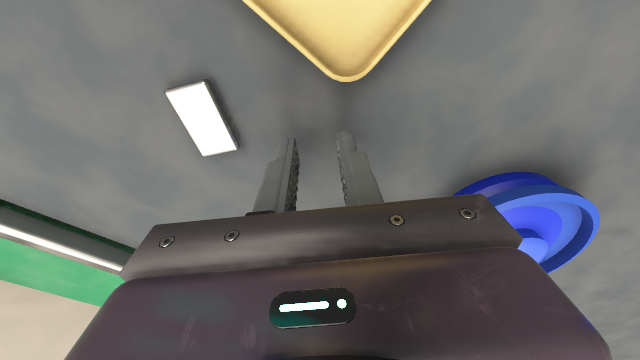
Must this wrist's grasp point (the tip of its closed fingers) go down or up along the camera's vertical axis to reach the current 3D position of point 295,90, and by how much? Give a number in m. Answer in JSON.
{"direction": "up", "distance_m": 0.036}

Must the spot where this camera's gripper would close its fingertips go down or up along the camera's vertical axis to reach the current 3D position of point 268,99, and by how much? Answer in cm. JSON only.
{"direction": "up", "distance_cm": 3.1}

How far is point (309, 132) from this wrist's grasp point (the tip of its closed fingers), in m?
0.017

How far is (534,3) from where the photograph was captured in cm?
13.0

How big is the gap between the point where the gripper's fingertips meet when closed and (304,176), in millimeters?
39

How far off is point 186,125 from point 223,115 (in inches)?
1.03

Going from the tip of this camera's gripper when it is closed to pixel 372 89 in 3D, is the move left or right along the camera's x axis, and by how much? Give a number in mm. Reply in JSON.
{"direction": "right", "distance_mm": 36}

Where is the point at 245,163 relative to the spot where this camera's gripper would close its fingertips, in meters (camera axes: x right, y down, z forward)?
(-0.057, 0.009, 0.024)

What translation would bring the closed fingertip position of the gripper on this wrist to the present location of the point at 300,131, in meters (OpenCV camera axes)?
(-0.012, -0.013, 0.009)

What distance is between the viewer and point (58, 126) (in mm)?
166

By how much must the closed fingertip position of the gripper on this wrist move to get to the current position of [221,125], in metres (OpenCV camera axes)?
(-0.064, -0.015, -0.003)

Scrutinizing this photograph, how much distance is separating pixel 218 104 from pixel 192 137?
3.1 cm

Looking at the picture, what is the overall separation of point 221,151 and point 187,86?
4.6 centimetres

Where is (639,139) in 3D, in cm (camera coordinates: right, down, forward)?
(24.2, -3.1, 18.0)

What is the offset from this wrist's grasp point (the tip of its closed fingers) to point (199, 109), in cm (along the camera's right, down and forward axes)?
(-7.6, -2.3, -1.0)

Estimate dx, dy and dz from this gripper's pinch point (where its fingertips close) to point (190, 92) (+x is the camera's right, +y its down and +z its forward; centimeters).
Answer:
(-7.8, -3.2, -1.6)

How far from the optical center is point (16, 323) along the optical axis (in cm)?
147.3

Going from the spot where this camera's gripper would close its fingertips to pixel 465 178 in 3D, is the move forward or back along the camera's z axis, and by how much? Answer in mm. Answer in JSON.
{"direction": "forward", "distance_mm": 36}

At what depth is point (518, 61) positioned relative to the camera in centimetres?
14.7

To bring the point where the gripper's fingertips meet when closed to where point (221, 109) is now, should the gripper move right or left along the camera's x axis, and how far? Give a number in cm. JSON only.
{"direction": "left", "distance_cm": 6.3}
